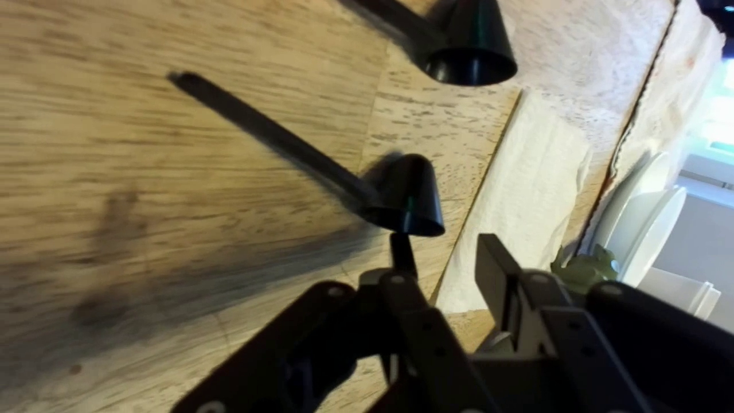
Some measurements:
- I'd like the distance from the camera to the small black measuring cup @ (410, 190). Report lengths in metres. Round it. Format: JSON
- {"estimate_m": 0.16}
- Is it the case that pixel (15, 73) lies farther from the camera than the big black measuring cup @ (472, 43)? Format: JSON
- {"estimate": false}
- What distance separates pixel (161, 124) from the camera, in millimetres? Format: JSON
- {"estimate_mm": 106}
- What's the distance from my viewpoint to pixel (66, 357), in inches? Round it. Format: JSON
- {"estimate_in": 4}
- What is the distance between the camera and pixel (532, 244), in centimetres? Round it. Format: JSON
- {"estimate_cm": 32}
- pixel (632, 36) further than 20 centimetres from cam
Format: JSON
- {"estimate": true}
